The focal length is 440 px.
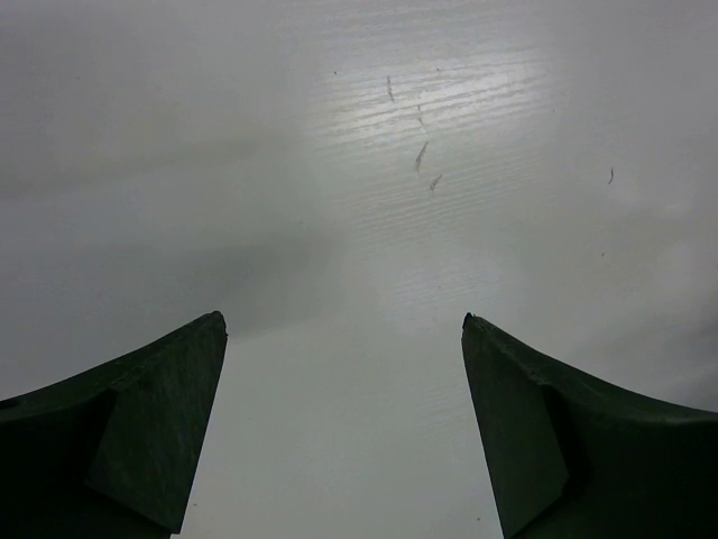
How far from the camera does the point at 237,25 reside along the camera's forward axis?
0.192 metres

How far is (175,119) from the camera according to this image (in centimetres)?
19.9

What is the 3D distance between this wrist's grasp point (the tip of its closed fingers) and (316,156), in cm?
10.4

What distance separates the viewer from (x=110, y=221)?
207 millimetres

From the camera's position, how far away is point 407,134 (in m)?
0.227

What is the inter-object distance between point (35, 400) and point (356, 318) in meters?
0.189

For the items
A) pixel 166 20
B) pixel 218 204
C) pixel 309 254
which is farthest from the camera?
pixel 309 254

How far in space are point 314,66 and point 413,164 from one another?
6.9 cm

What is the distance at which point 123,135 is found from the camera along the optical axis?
196 millimetres

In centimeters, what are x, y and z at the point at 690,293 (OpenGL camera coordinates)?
(24.1, -1.7, -32.0)

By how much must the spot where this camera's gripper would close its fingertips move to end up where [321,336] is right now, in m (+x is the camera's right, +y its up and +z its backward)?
(-0.018, -0.020, -0.107)

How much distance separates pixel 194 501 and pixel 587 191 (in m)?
0.311

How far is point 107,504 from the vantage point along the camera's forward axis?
0.080m

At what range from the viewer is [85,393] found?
8.0 centimetres

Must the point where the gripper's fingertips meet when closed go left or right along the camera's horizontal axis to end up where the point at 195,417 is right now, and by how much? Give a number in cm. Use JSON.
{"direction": "left", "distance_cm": 4.0}

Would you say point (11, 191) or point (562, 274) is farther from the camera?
point (562, 274)

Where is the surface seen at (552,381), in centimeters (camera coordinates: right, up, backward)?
(3.8, -2.2, -8.7)

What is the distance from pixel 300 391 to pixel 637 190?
9.66 inches

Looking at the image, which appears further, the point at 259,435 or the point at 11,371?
the point at 259,435

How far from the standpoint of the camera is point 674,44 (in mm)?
247

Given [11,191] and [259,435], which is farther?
[259,435]

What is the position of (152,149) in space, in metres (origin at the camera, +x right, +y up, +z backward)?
(-0.097, 0.055, -0.201)

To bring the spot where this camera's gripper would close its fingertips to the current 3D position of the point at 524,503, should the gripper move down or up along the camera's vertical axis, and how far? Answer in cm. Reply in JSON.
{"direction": "down", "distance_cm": 3.2}

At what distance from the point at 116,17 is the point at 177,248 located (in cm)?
10.2

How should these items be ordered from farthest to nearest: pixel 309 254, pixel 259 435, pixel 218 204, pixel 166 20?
pixel 259 435
pixel 309 254
pixel 218 204
pixel 166 20

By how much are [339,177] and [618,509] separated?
18.9cm

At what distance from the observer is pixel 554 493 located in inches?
3.15
